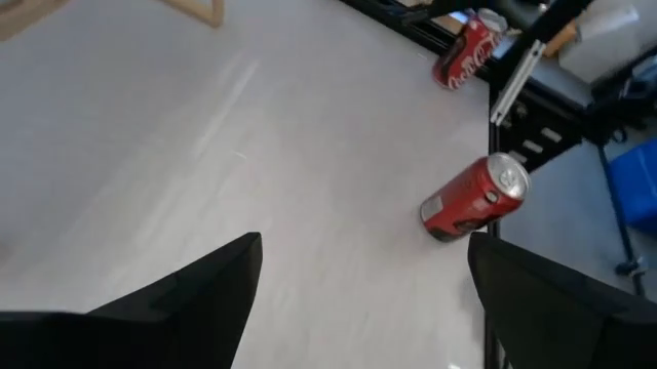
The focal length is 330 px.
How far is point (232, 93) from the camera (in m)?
0.422
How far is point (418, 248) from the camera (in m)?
0.408
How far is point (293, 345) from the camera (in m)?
0.307
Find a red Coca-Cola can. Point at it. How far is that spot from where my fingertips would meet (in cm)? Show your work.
Where the fingertips would meet: pixel (362, 245), depth ≈ 11.0 cm
Red Coca-Cola can: pixel (477, 41), depth ≈ 51.4 cm
Forward = object depth - fingertip depth = 51.4 - 11.0 = 40.4 cm
Right of the fingertips ≈ 21.8 cm
Down from the fingertips ≈ -24.7 cm
Distance = √(forward² + right² + down²) = √(40.4² + 21.8² + (-24.7)²) = 52.1 cm
